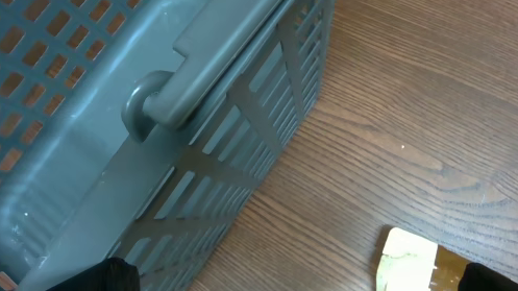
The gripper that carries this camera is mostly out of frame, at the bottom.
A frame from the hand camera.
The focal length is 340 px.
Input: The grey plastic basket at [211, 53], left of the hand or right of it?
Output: left
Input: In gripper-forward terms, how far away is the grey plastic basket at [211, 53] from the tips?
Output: about 4.3 centimetres
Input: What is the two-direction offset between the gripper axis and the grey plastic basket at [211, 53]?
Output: left: 2.6 centimetres, then up: 5.4 centimetres
